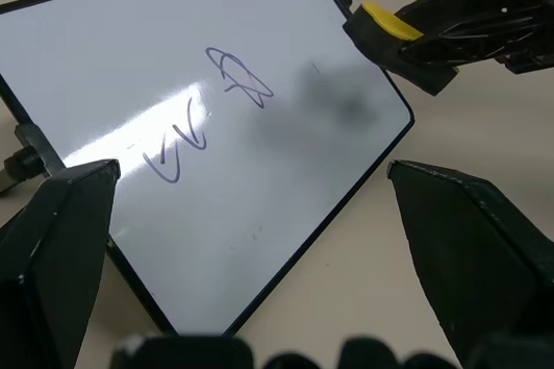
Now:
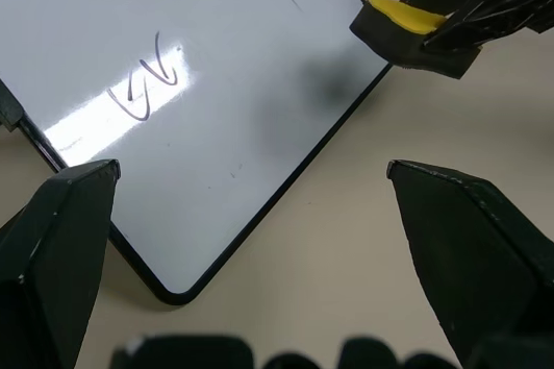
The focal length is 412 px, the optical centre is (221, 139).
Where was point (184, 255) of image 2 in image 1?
[207, 314]
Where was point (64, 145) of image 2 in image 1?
hidden
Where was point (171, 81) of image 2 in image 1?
[200, 146]
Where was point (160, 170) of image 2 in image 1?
[188, 230]
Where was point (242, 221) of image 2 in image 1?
[261, 282]
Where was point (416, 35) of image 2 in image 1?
moved
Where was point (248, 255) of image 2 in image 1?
[266, 315]
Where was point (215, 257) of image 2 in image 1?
[235, 317]
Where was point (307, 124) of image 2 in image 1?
[326, 187]
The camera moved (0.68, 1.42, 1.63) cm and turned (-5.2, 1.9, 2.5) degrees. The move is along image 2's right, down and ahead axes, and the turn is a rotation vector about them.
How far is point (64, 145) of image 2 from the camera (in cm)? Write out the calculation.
Match in image 1: hidden, so can't triangulate
Estimated depth ≈ 18.4 cm
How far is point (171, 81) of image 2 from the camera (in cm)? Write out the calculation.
Match in image 1: (200, 146)
Lens distortion: small
Without the rotation = (200, 146) rotated by (5.2, -1.9, -2.5) degrees = (186, 110)
Disparity in y = 110 − 81 = 29 px
Pixels from centre = 110 − 139 = -29 px
Depth = (focal length × move down − pixels from centre × move ahead) / disparity = (412 × 1.42 − (-29) × 1.63) / 29 = (585.04 − (-47.27)) / 29 = 632.31 / 29 = 21.8 cm
